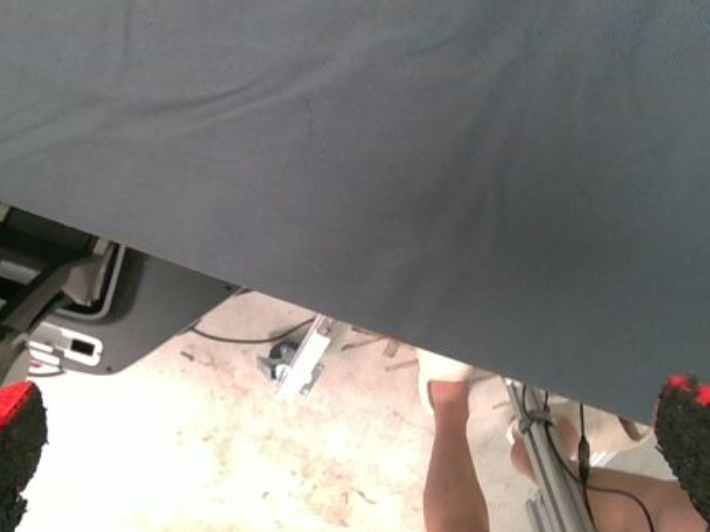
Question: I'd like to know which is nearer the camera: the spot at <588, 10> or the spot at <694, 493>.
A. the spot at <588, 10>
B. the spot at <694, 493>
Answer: B

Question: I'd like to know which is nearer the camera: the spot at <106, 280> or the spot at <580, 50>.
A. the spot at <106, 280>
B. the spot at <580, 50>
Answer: B

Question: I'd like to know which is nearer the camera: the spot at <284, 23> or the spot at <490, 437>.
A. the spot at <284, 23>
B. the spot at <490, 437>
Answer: A

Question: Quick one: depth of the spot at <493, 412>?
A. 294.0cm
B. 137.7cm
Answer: B

